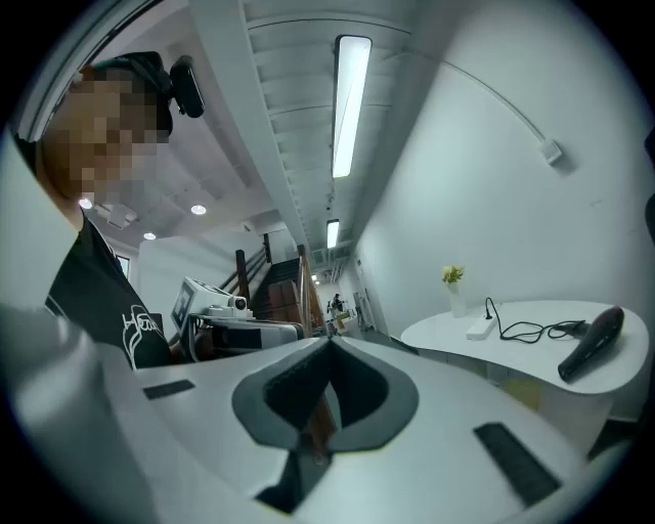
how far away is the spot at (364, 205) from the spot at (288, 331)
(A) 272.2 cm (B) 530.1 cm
A
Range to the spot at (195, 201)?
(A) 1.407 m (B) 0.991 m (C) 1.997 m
C
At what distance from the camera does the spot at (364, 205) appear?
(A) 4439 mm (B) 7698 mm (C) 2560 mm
C
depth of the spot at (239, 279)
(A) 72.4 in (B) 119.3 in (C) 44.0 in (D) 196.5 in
B
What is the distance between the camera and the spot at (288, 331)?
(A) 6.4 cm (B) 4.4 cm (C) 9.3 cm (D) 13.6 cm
D
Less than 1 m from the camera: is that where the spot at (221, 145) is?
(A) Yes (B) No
B
